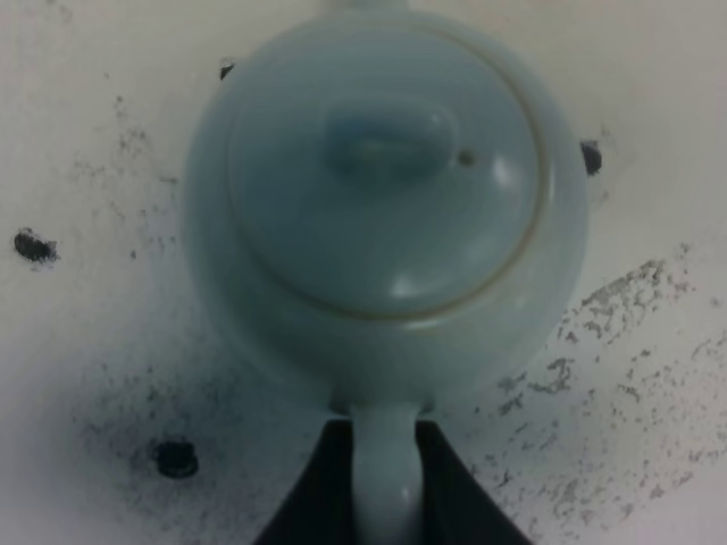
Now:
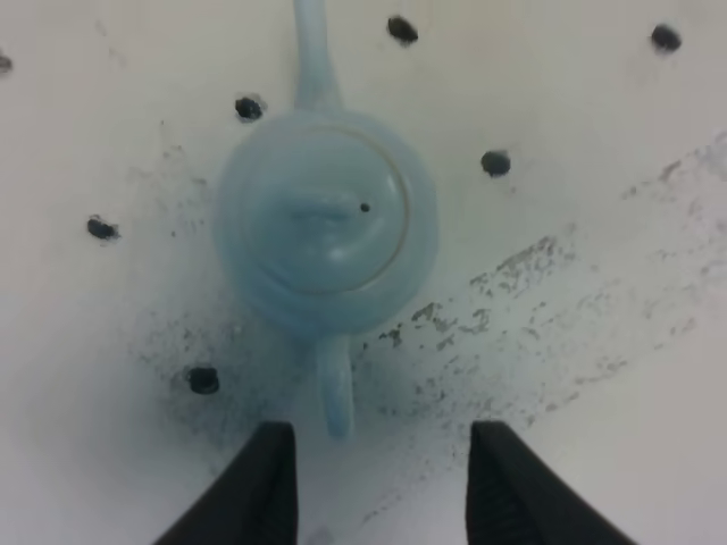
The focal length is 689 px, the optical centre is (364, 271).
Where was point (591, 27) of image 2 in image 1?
out of view
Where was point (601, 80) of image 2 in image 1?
out of view
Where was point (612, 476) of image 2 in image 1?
out of view
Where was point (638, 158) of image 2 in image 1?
out of view
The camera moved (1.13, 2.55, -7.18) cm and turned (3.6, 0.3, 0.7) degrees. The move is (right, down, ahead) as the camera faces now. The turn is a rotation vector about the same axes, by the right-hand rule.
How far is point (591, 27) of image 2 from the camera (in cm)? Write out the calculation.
In image 1: out of view, so can't triangulate
Estimated depth: about 26.9 cm
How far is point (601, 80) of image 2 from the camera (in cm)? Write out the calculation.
In image 1: out of view, so can't triangulate
Estimated depth: about 26.7 cm
